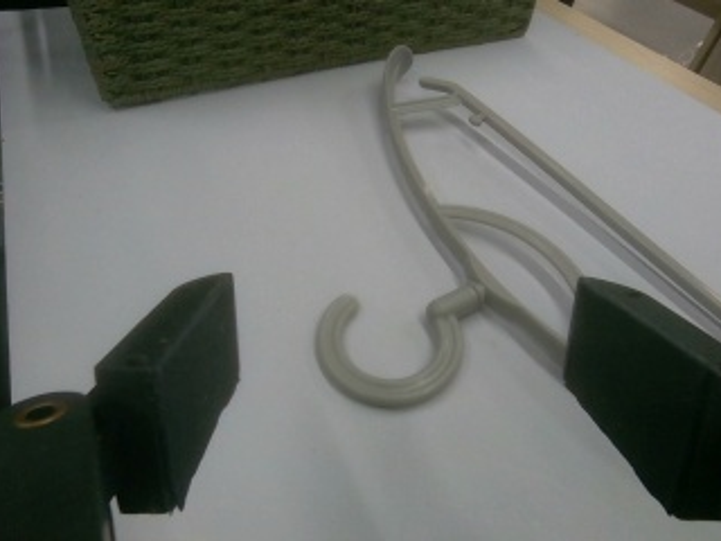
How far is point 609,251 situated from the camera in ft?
0.899

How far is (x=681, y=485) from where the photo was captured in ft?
0.240

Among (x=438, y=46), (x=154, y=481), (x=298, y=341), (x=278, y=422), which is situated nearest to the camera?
(x=154, y=481)

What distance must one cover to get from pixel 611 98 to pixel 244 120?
29.1cm

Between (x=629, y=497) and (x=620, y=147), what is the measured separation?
0.250m

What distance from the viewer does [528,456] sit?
192mm

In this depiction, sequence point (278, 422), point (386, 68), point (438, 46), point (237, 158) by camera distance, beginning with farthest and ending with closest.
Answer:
point (438, 46), point (386, 68), point (237, 158), point (278, 422)

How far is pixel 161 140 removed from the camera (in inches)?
12.41

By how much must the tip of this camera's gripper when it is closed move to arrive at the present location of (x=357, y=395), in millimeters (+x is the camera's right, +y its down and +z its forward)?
(-10, 45, 90)

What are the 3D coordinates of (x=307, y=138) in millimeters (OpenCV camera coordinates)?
(-35, -88, 327)

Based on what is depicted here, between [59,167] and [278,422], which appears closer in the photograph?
[278,422]

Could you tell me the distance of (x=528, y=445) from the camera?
19.5 centimetres

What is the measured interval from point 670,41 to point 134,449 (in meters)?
2.594

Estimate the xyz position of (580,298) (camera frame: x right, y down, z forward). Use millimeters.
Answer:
(43, 6, 97)

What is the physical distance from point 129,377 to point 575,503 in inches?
6.88

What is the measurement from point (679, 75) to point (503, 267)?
0.371m

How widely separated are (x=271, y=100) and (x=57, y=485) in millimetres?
340

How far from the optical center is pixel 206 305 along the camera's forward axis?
8.5 centimetres

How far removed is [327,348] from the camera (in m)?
0.216

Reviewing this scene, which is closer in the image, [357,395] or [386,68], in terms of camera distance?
[357,395]

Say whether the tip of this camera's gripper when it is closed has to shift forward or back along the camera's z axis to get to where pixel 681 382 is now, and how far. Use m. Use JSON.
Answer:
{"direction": "back", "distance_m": 0.040}

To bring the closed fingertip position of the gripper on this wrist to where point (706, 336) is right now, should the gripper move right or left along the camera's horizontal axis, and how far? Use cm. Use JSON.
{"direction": "right", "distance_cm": 4.6}

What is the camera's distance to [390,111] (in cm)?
34.1

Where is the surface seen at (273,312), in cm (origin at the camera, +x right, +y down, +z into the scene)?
(-4.1, 2.0, 23.1)

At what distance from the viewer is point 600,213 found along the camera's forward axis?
0.291 metres

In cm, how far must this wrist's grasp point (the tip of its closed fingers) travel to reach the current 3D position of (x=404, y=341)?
11.6

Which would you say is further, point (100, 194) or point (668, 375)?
point (100, 194)
